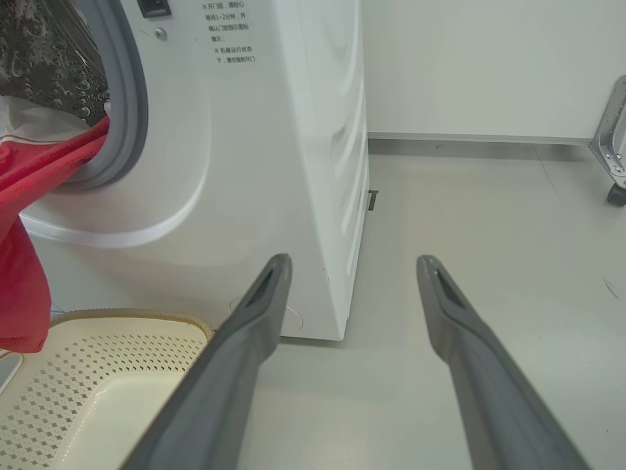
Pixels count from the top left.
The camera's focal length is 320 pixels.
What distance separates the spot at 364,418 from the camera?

Approximately 0.416 m.

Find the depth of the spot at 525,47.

It's roughly 0.614 m from the lens.

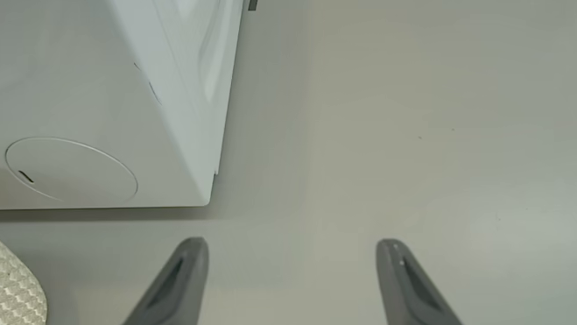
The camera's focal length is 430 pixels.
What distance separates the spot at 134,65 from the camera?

Approximately 0.266 m.

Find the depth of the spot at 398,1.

It's roughly 0.621 m from the lens.

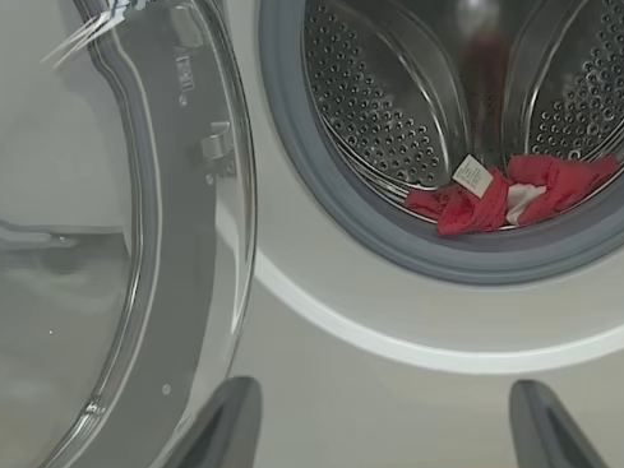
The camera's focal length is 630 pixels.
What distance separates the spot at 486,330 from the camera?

Approximately 0.499 m.

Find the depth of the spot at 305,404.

It's roughly 0.549 m from the lens.

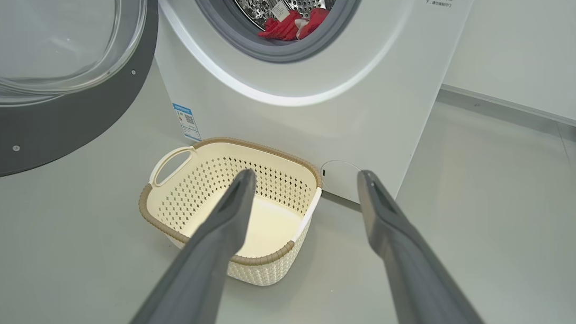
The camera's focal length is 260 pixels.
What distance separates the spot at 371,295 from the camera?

Approximately 0.443 m.

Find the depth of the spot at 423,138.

It's roughly 0.751 m from the lens.

